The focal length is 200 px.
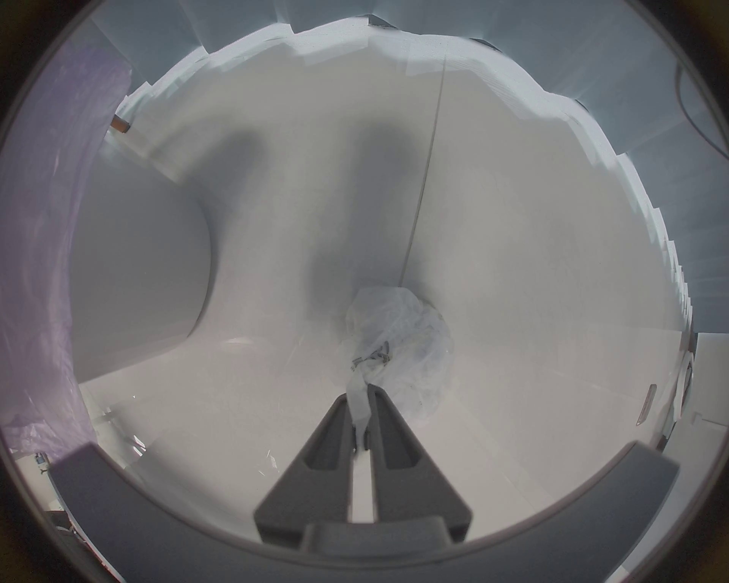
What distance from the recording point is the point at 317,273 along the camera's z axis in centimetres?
16.0

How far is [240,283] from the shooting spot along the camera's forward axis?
160 millimetres

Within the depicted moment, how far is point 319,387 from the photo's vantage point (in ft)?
0.508

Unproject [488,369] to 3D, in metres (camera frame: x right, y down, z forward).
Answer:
(0.112, 0.069, 0.151)

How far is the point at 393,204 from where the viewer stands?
0.160 metres

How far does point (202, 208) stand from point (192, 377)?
0.592 feet

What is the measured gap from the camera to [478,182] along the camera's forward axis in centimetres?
15.8

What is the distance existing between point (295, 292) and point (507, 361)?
201 millimetres

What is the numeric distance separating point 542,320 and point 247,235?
0.294 m

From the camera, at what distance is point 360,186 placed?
0.161 metres

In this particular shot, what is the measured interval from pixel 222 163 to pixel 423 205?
21.9 cm

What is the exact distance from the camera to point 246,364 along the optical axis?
0.517 ft

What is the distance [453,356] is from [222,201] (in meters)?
0.265

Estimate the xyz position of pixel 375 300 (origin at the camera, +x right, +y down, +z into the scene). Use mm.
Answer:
(8, 6, 135)

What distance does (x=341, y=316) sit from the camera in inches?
6.21

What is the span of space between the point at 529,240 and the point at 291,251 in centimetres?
22.7

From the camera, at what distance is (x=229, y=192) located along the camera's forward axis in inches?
6.40

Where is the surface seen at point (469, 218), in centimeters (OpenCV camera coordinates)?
(9.5, -6.7, 15.7)
